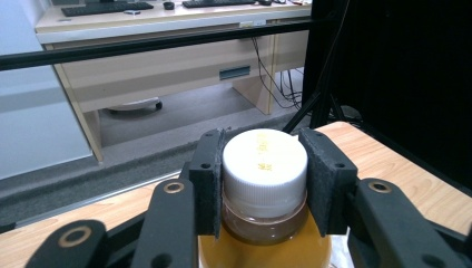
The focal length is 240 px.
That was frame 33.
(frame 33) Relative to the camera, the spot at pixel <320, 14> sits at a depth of 4.3 feet.
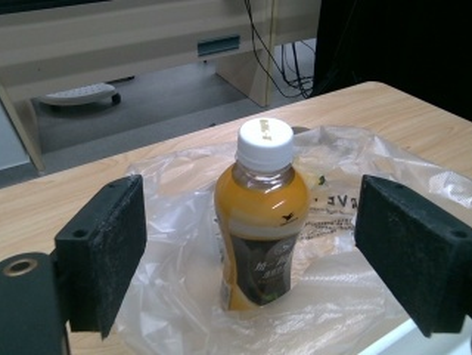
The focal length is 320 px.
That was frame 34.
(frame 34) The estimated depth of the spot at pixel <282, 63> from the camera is 5.9 feet.
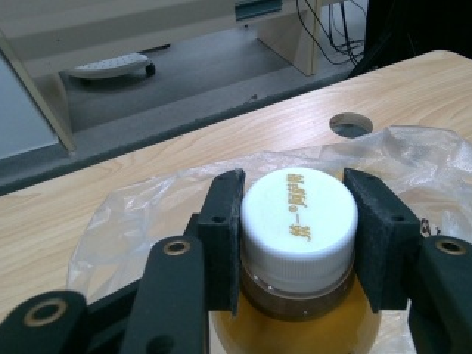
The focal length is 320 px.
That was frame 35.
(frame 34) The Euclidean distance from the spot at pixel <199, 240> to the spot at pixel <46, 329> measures 0.6 feet.
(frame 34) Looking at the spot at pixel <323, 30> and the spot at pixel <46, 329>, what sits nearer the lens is the spot at pixel <46, 329>.
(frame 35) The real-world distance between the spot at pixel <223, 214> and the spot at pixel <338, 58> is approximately 5.9 feet.
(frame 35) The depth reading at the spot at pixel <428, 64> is 1.5 feet.
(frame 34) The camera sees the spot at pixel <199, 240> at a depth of 0.7 feet.
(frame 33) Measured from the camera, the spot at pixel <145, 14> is 3.9 feet away.
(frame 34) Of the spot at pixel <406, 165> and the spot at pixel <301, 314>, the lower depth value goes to the spot at pixel <301, 314>.
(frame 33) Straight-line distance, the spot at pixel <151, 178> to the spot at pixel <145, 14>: 2.7 feet.
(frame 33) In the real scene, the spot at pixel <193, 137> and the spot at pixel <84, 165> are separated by 2.1 feet, point to point.
